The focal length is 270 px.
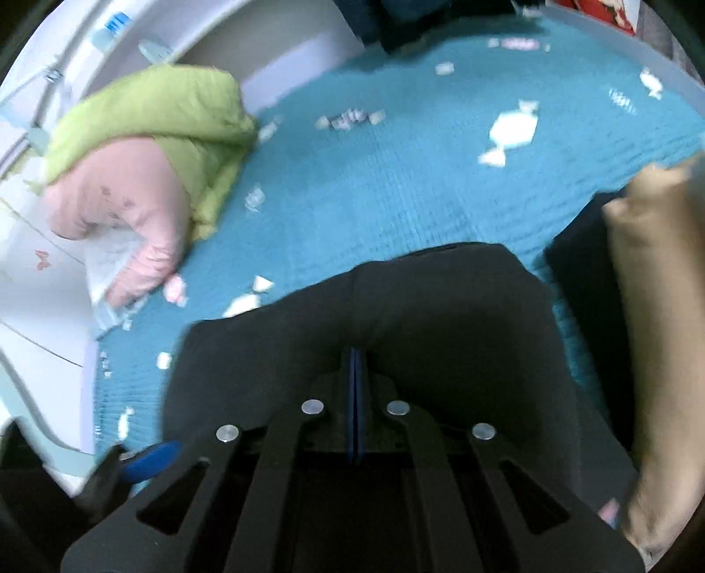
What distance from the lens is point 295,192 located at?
482mm

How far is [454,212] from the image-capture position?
0.328m

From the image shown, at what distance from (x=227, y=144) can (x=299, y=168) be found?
20.1cm

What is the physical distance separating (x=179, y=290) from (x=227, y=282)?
180 millimetres

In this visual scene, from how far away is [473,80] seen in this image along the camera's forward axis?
42.8 centimetres

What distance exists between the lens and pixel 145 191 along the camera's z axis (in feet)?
1.270

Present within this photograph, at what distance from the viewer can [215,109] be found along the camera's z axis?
1.490ft

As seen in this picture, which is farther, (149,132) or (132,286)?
(132,286)

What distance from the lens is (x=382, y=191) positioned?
393 millimetres

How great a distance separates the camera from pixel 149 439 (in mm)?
400

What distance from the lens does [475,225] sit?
12.15 inches

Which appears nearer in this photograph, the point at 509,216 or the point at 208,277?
the point at 509,216

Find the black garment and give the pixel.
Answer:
(397, 309)

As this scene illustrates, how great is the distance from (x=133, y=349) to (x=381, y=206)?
28.28 inches

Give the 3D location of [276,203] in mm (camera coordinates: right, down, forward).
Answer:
(-141, -161, 492)

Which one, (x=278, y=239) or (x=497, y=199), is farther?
(x=278, y=239)

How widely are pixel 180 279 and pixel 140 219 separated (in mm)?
189

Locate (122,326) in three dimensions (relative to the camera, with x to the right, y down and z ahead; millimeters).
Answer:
(-729, 124, 641)
